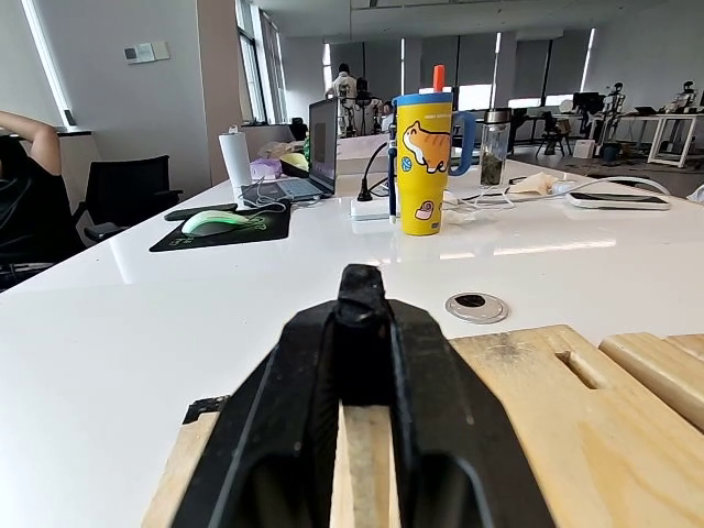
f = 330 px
**Find the real distance, not the image one, between the thin pale wooden crossbar near (364, 474) and the spot at (334, 152). Tell me briefly.**
Estimated: 0.891m.

**Which is the far one, the spot at (163, 447) or the thin pale wooden crossbar near (364, 474)? Tell me briefly.**
Looks like the spot at (163, 447).

**Could you tell me how far apart the spot at (163, 447) and the spot at (53, 311) really are? Answer in a sentence.**
It's about 0.296m.

**Need depth of the spot at (53, 311) from the camera. Tell me briefly.**
Estimated at 0.375m.

**Can you tell how far the spot at (334, 152) is from the camera? Answer in a sentence.**
It's about 0.876m away.

**Please determine how far apart the spot at (659, 224) and the spot at (602, 404) are. Answer in a sentence.**
That's roughly 0.484m.

**For this image, is the camera closer to the spot at (659, 224) or not, when compared with the spot at (602, 404)?**
no

**Give the depth of the spot at (664, 353) relative to the camera. Answer in a sentence.**
The camera is 0.211m from the spot at (664, 353).

